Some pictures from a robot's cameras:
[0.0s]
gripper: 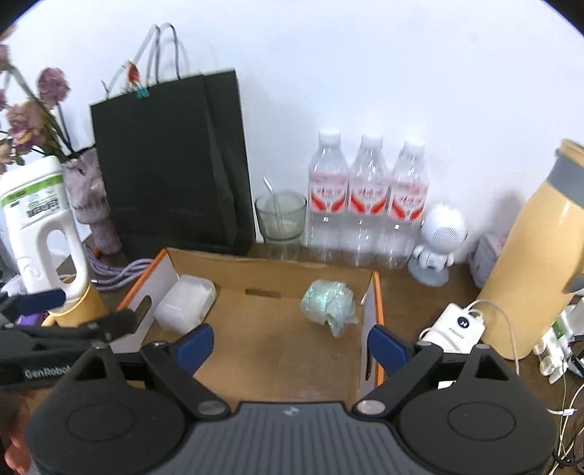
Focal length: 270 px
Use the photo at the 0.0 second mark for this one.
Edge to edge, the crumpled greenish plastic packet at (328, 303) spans 7.6 centimeters.
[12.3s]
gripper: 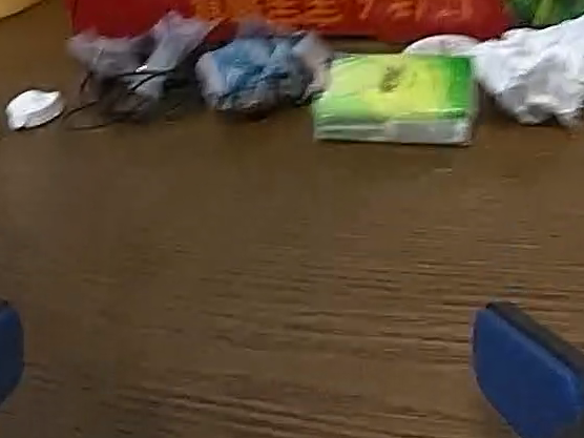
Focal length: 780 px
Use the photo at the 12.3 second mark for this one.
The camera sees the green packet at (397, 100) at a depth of 32.0 centimeters.
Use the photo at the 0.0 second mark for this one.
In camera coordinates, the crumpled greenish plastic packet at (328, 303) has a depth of 34.0 centimeters.
